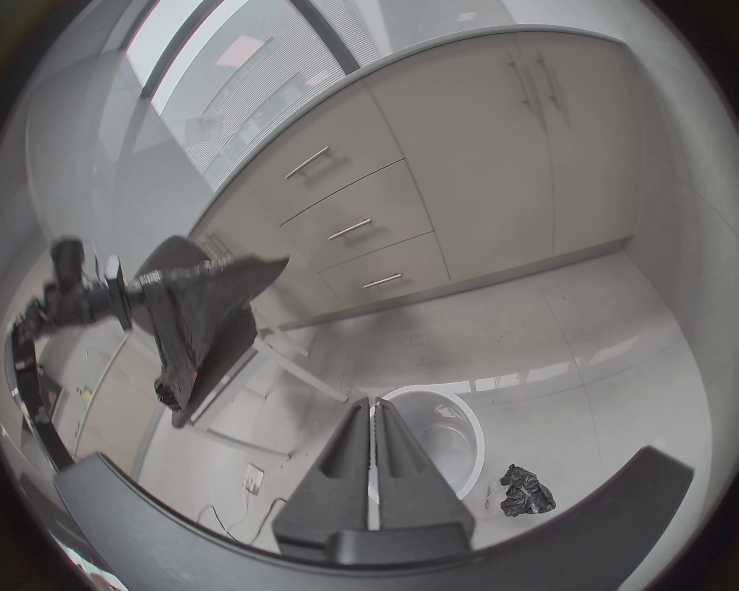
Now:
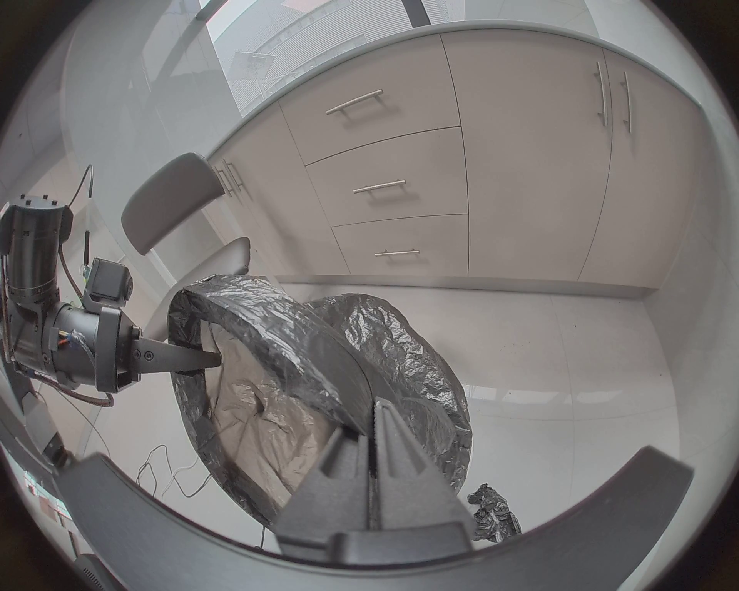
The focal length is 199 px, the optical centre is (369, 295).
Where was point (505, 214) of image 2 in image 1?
[467, 221]
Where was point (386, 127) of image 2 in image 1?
[341, 177]
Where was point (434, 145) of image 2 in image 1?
[386, 181]
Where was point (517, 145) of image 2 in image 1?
[459, 158]
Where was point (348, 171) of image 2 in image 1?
[320, 222]
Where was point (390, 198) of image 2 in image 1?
[362, 236]
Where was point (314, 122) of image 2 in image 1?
[278, 187]
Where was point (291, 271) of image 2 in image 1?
[292, 317]
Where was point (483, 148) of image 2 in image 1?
[429, 171]
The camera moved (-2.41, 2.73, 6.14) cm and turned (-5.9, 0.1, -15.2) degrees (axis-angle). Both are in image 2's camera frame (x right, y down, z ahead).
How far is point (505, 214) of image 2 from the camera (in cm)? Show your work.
Same point in image 1: (467, 221)
Lens distortion: too large to triangulate
Depth by eye ≈ 43.6 cm
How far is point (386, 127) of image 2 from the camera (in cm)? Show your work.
Same point in image 1: (341, 177)
Lens distortion: too large to triangulate
Depth by eye ≈ 39.1 cm
